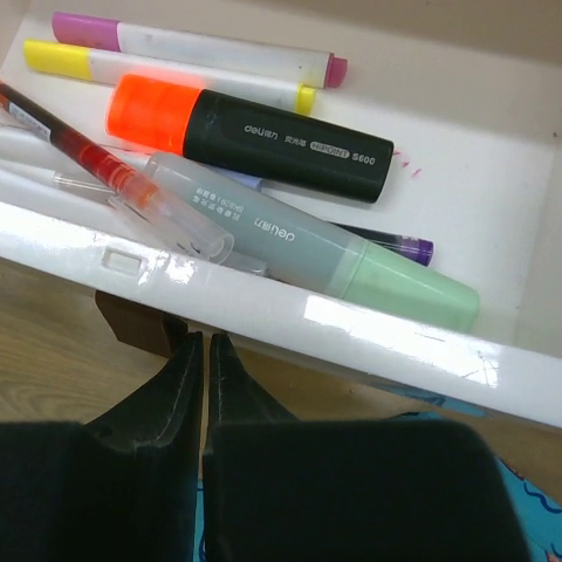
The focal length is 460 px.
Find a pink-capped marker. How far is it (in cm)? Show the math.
Pixel: (317, 69)
Edges: (53, 29), (346, 73)
Apparent size = √((346 - 53)² + (73 - 29)²) = 296 px
True size ≈ 12.1 cm
Distance from the camera = focal length · true size / apparent size = 460 · 12.1 / 296 = 18.8 cm
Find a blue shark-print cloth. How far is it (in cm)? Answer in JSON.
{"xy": [556, 535], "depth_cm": 26.8}
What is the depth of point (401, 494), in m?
0.031
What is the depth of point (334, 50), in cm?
18.7
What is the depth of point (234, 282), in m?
0.105
